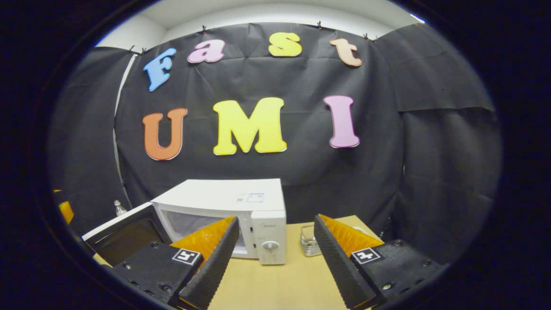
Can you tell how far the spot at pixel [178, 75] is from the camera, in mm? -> 578 millimeters
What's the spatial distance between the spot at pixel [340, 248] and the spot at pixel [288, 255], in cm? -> 46.4 centimeters
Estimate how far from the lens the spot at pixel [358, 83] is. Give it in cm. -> 64.7 centimeters
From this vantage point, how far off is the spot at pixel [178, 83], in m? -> 0.585 meters
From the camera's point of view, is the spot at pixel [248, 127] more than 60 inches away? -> no
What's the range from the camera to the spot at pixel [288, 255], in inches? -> 16.2 inches
